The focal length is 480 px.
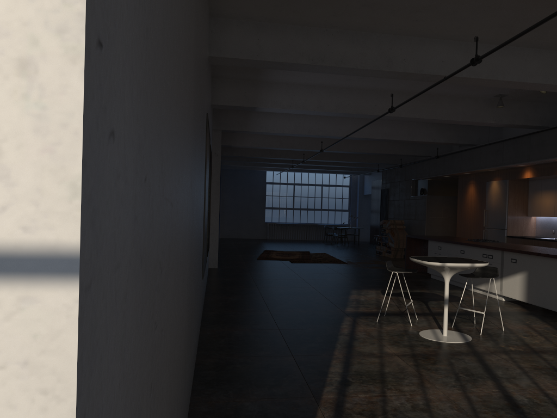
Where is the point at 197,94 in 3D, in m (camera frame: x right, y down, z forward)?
(-0.75, -0.92, 3.55)

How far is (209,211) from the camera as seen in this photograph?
35.1 ft

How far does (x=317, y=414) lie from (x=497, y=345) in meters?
2.98

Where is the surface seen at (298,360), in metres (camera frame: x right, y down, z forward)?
(-0.01, 1.40, 4.80)

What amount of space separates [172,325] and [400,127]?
11.7m

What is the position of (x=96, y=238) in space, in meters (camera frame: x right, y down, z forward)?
(-0.28, 0.03, 0.67)

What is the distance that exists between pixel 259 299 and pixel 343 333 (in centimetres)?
243

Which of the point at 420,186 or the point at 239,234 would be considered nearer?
the point at 420,186

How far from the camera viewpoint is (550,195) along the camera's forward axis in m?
11.3

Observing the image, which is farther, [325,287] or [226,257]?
[226,257]

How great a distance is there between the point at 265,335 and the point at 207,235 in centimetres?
308

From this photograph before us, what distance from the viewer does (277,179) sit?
25.6 meters

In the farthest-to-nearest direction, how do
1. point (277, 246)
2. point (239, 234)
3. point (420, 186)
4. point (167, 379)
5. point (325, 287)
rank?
point (239, 234) > point (277, 246) > point (420, 186) > point (325, 287) > point (167, 379)

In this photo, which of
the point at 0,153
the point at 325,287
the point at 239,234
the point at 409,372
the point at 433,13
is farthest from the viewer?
the point at 239,234

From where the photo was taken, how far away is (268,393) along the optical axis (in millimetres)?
3902

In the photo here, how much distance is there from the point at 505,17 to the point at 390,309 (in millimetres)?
4361

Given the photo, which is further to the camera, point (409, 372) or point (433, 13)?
point (433, 13)

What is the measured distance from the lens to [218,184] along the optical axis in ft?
39.8

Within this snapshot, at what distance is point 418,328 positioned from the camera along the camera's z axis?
20.7ft

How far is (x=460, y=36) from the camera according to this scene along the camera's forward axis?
666 centimetres

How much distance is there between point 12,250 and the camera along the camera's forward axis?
58 cm

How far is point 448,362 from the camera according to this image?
16.0 ft

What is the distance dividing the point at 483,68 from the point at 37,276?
7324 mm
